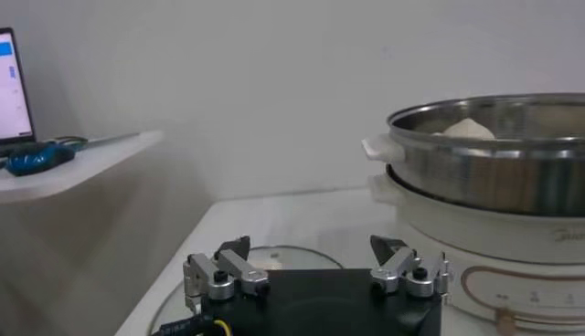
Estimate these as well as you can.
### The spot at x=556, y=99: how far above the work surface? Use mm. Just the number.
216

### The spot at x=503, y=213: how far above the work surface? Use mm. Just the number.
152

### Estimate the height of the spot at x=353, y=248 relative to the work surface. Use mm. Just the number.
0

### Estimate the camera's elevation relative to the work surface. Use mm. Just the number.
306

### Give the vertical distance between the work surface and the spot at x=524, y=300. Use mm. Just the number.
54

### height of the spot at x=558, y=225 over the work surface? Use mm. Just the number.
144

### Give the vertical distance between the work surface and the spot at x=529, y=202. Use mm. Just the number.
165

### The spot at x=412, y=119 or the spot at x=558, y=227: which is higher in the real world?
spot at x=412, y=119

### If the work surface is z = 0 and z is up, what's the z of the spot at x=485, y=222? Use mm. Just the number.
137

